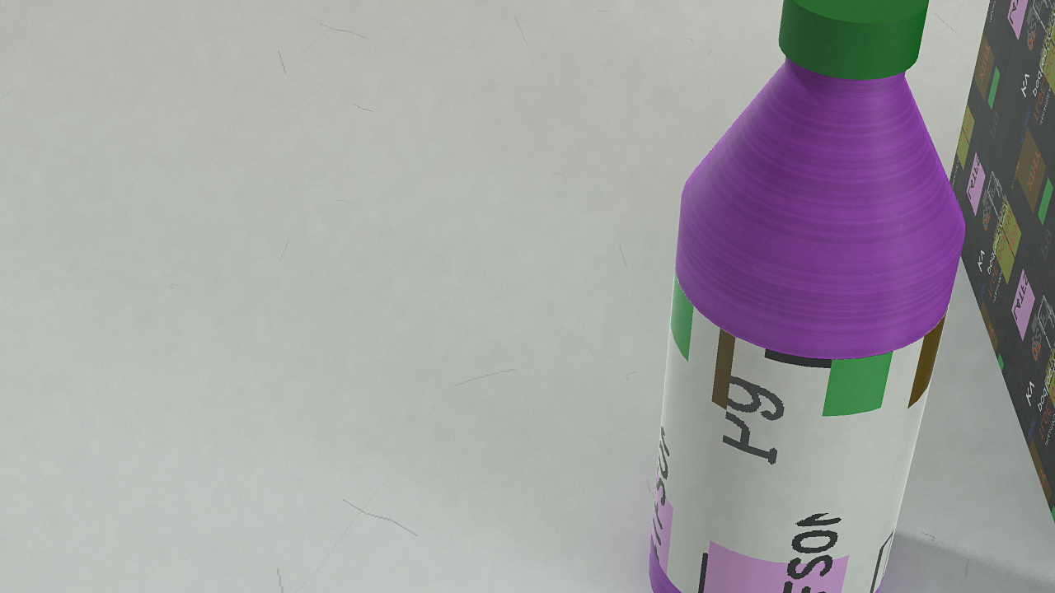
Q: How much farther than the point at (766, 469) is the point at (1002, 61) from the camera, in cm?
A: 14.8
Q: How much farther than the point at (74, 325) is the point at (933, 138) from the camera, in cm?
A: 10.4
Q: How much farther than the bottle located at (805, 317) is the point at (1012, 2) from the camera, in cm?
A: 16.9
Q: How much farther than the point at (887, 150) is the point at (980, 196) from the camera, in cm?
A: 20.9
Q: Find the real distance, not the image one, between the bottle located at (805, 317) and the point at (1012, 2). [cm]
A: 22.4
